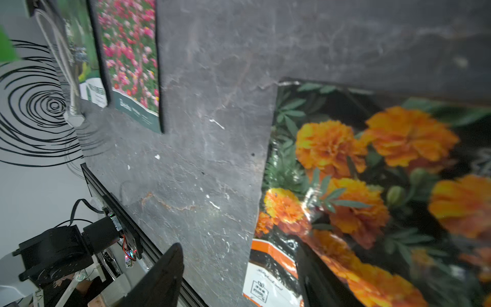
Input: The flower-field packet at pixel (377, 181) right of the gripper?
Output: yes
Input: From the camera, how far is the flower-field packet at pixel (377, 181)? Give it in mm. Roughly is fine. Tell me briefly.
Output: Somewhere near 76 mm.
